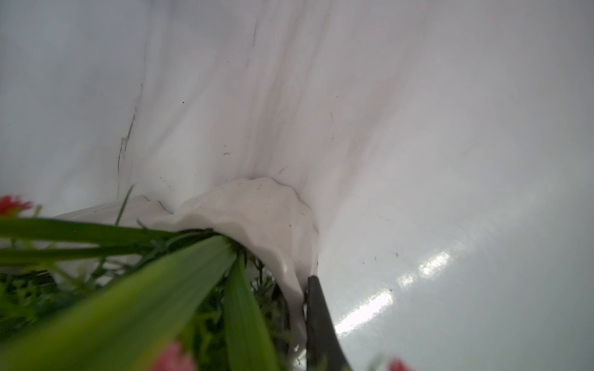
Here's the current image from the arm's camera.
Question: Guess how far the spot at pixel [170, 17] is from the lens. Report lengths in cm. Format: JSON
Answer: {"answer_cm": 16.1}

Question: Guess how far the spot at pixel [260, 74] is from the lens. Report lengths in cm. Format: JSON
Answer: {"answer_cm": 15.1}

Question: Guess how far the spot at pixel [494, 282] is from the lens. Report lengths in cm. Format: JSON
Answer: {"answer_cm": 13.3}

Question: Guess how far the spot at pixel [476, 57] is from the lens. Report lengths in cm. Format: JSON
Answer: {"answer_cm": 12.2}

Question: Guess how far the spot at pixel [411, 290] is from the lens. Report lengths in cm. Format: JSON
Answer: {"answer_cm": 14.5}

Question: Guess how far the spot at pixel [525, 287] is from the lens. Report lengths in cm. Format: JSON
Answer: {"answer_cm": 12.9}

